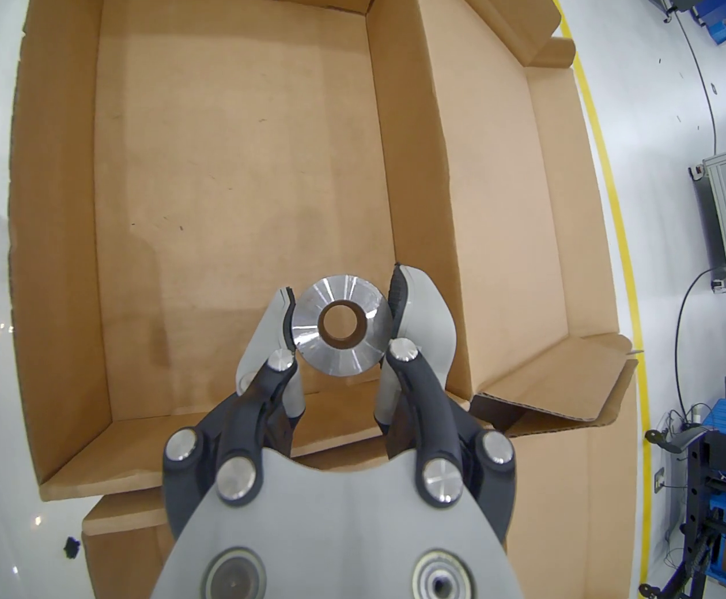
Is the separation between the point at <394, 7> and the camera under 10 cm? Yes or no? no
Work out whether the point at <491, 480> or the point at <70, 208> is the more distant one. point at <70, 208>
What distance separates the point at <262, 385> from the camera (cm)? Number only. 8.0
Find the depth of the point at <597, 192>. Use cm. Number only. 30.1
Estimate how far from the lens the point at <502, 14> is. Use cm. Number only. 22.5
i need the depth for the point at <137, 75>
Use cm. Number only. 16.3
